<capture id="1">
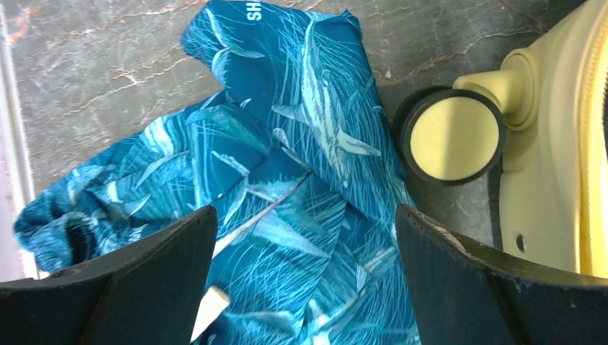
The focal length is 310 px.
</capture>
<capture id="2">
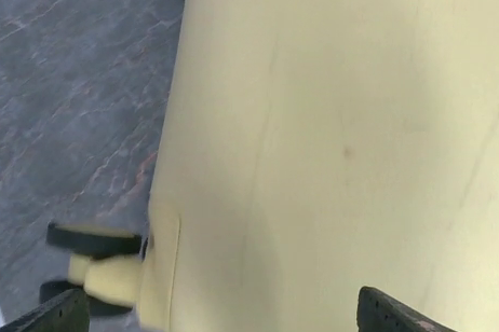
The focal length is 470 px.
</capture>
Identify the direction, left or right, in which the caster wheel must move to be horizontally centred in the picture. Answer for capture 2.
right

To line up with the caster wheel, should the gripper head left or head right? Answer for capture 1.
right

